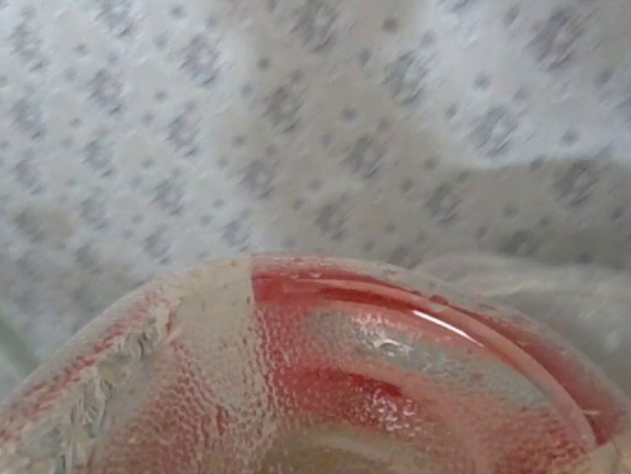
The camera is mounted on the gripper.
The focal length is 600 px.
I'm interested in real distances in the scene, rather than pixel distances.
Report the point-to-point distance between the spot at (240, 200) and the spot at (160, 195).
=> 9.6 cm
Report the point-to-point distance between the spot at (368, 113) and the spot at (17, 14).
=> 34.8 cm
Report the point-to-point distance between the spot at (384, 186) and the spot at (605, 151).
=> 19.0 cm
When you look at this photo, can you tell me which of the two, the spot at (605, 151) or the spot at (384, 186), is positioned farther away from the camera that took it?
=> The spot at (384, 186)
Along the viewing direction, how far away is the spot at (17, 14)?
=> 56.4 cm
The spot at (598, 31) is how far from the camera?
=> 44.9 cm
